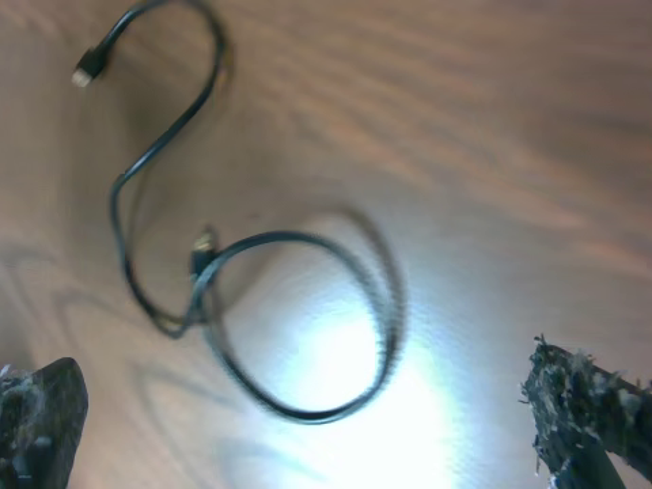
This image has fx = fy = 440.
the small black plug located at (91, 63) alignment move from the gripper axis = 16.2 cm left, 5.7 cm up
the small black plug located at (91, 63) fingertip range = 34.4 cm
